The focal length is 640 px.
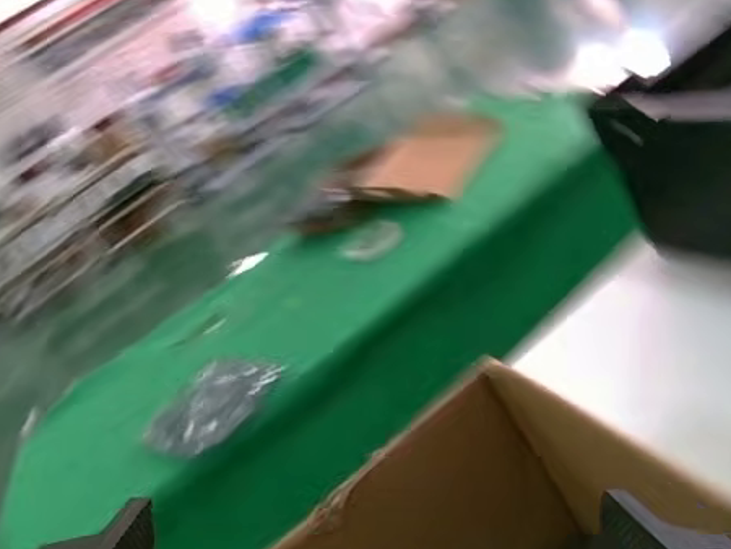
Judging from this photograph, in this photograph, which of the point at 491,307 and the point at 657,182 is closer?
the point at 657,182

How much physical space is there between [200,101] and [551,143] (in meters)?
5.436

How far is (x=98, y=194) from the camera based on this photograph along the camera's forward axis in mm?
5762

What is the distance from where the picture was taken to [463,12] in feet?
19.818

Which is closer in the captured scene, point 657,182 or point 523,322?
point 657,182

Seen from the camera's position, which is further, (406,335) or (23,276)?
(23,276)

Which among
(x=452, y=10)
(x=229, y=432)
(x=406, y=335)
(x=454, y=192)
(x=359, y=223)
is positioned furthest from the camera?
(x=452, y=10)

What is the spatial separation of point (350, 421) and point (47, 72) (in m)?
5.767

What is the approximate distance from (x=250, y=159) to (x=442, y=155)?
5123 mm

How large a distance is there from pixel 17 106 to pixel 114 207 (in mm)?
1187

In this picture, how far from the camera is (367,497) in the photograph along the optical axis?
0.324 m

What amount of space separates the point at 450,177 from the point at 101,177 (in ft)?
17.744

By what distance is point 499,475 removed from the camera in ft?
1.150

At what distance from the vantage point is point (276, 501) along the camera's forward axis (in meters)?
0.814

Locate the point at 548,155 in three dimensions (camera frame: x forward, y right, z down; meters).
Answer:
(0.965, 0.278, -0.182)

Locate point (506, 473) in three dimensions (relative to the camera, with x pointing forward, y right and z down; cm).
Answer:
(35.2, 7.6, 10.8)

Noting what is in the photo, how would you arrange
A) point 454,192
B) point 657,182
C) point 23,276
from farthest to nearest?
point 23,276
point 454,192
point 657,182

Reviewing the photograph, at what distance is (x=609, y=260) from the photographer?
94.7cm

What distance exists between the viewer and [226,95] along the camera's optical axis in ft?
19.492

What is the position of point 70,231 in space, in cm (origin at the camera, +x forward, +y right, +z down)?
(569.2, -266.6, -38.9)

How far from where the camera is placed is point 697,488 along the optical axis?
0.220 metres

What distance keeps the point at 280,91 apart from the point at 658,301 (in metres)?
5.840

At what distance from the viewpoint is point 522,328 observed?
91.1cm
